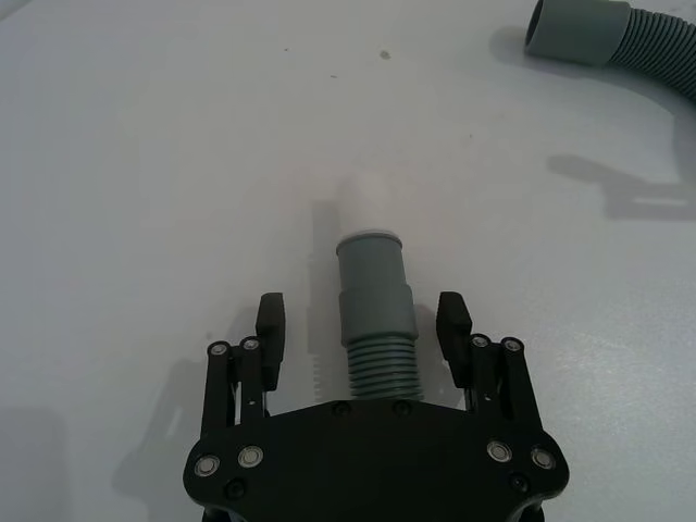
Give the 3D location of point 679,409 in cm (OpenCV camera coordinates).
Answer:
(13.0, 5.7, 16.5)

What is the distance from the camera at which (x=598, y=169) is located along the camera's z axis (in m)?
0.205

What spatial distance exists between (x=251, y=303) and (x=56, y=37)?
152mm

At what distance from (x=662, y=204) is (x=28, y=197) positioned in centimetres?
27.5

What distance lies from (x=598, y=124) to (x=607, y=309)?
0.100 m

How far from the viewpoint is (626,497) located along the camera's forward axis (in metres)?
0.147

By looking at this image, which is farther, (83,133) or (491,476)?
(83,133)

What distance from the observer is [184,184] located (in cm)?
17.5

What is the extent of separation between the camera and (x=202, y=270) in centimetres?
16.4

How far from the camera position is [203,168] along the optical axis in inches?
7.04

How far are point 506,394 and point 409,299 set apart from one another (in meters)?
0.044

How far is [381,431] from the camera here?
0.096 metres

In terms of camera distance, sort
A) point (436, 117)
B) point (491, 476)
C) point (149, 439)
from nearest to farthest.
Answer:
point (491, 476) < point (149, 439) < point (436, 117)

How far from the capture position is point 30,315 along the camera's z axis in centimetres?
14.8

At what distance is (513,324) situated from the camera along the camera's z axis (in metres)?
0.168

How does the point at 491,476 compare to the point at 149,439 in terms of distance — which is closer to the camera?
the point at 491,476

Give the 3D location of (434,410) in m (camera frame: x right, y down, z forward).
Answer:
(0.021, 0.035, 0.102)

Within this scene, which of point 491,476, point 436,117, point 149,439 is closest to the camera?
point 491,476

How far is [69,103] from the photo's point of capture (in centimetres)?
17.9

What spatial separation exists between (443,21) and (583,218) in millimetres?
130

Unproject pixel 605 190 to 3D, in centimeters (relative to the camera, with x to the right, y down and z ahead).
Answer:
(12.2, -3.4, 20.0)

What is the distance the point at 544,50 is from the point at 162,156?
0.197m

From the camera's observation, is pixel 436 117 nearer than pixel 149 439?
No
